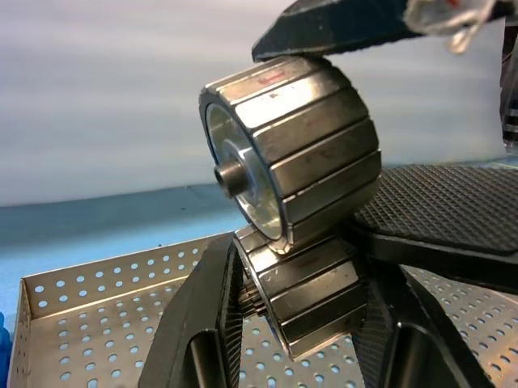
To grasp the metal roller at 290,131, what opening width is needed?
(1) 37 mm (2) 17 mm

1

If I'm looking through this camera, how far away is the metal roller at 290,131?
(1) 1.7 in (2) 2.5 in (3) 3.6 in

2

